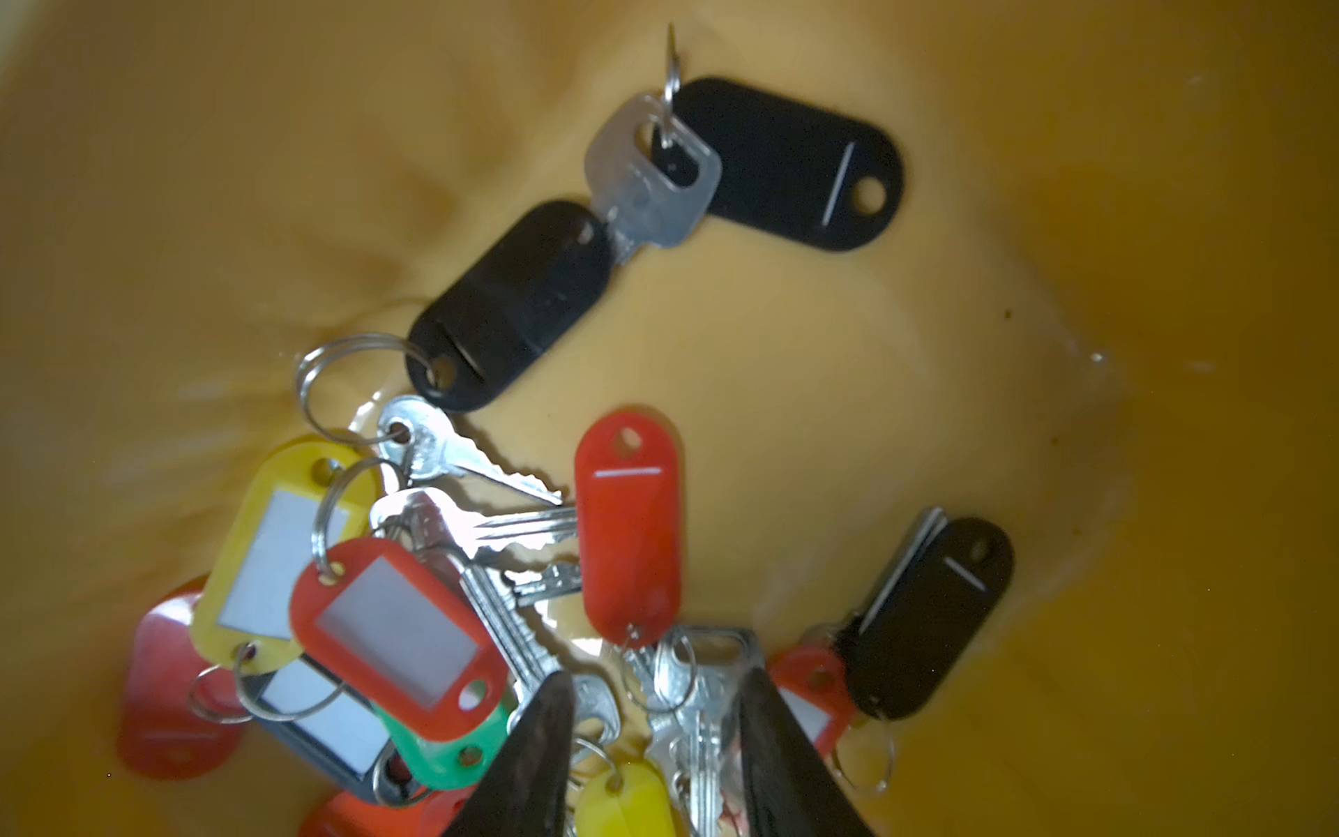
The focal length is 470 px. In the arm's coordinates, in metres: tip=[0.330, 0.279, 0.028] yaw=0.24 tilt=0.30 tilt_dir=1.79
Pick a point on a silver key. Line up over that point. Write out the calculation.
Silver key: pixel (698, 699)
Going straight down, the gripper lands at: (659, 646)
Error right in the picture ~ 0.009 m
Error up in the picture ~ -0.013 m
Picture right, in the arm's axes = (cos(yaw), sin(yaw)) = (cos(0.24), sin(0.24)) = (0.971, 0.238)
Picture up, in the arm's axes = (-sin(yaw), cos(yaw)) = (-0.238, 0.971)
Move = error right * picture right + error up * picture up = 0.009 * (0.971, 0.238) + (-0.013) * (-0.238, 0.971) = (0.012, -0.010) m
New position = tip + move = (0.330, 0.279) + (0.012, -0.010) = (0.342, 0.269) m
Distance to move = sqrt(0.012**2 + (-0.010)**2) = 0.016 m
Already lined up (within 0.02 m)? 0.016 < 0.02, so yes
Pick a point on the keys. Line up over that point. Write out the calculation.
Keys: pixel (405, 622)
Going straight down, the gripper lands at: (659, 646)
Error right in the picture ~ -0.051 m
Error up in the picture ~ 0.010 m
Picture right, in the arm's axes = (cos(yaw), sin(yaw)) = (cos(0.24), sin(0.24)) = (0.971, 0.238)
Picture up, in the arm's axes = (-sin(yaw), cos(yaw)) = (-0.238, 0.971)
Move = error right * picture right + error up * picture up = -0.051 * (0.971, 0.238) + 0.010 * (-0.238, 0.971) = (-0.052, -0.002) m
New position = tip + move = (0.330, 0.279) + (-0.052, -0.002) = (0.278, 0.277) m
Distance to move = sqrt((-0.052)**2 + (-0.002)**2) = 0.052 m
Already lined up (within 0.02 m)? 0.052 >= 0.02, so no
